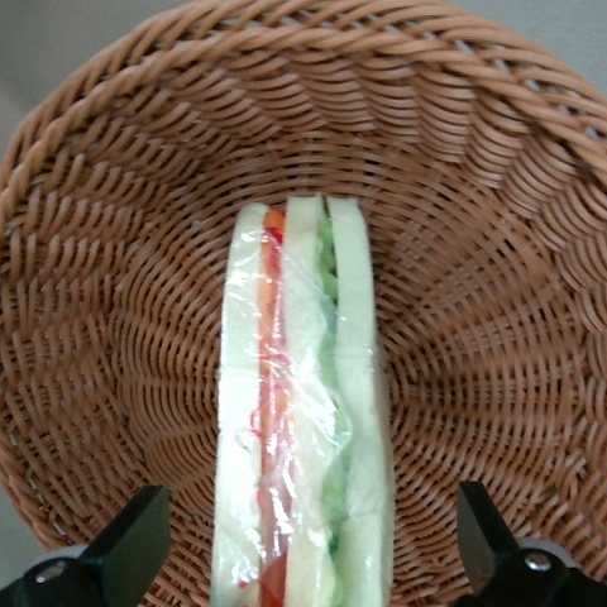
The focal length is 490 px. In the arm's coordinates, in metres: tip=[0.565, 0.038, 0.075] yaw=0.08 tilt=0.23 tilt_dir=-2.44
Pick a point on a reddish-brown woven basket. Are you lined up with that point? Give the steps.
Reddish-brown woven basket: pixel (546, 291)
Spot straight below the gripper: (310, 467)
Gap right in the picture ~ 0.083 m
Gap up in the picture ~ 0.047 m
Picture right, in the arm's axes = (cos(yaw), sin(yaw)) = (cos(0.08), sin(0.08)) = (0.997, 0.080)
Picture up, in the arm's axes = (-sin(yaw), cos(yaw)) = (-0.080, 0.997)
Move = gap right * picture right + gap up * picture up = 0.083 * (0.997, 0.080) + 0.047 * (-0.080, 0.997) = (0.079, 0.053) m
Target = tip + move = (0.565, 0.038) + (0.079, 0.053) = (0.644, 0.091) m
Distance to move = sqrt(0.079**2 + 0.053**2) = 0.095 m
Lined up (within 0.02 m)? 0.095 >= 0.02, so no
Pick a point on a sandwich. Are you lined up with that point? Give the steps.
Sandwich: pixel (301, 417)
Spot straight below the gripper: (310, 467)
Gap right in the picture ~ 0.002 m
Gap up in the picture ~ 0.027 m
Picture right, in the arm's axes = (cos(yaw), sin(yaw)) = (cos(0.08), sin(0.08)) = (0.997, 0.080)
Picture up, in the arm's axes = (-sin(yaw), cos(yaw)) = (-0.080, 0.997)
Move = gap right * picture right + gap up * picture up = 0.002 * (0.997, 0.080) + 0.027 * (-0.080, 0.997) = (0.000, 0.027) m
Target = tip + move = (0.565, 0.038) + (0.000, 0.027) = (0.565, 0.065) m
Distance to move = sqrt(0.000**2 + 0.027**2) = 0.027 m
Lined up (within 0.02 m)? 0.027 >= 0.02, so no
